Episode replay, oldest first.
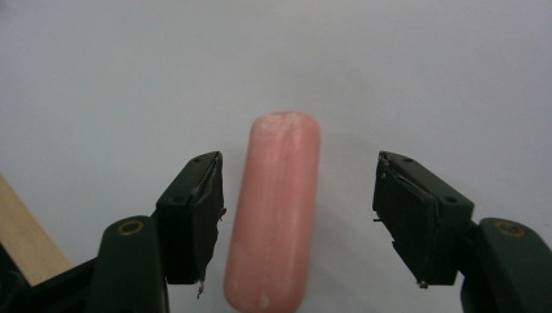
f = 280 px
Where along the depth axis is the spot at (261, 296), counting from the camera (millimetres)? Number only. 101
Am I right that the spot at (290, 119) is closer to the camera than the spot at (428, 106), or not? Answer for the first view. yes
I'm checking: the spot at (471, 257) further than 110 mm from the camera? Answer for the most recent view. no
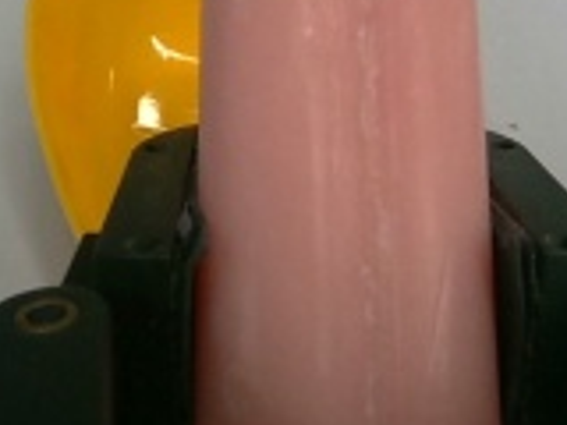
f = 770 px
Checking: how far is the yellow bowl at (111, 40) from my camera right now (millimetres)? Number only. 165
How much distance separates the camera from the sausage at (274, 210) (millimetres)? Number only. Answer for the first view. 109
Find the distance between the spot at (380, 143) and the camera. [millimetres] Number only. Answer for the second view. 75
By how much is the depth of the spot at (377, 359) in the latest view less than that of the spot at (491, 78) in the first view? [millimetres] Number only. 99
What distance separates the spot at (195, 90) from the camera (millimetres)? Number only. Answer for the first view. 191
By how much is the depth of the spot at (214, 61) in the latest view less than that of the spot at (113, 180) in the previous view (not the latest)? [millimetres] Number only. 92
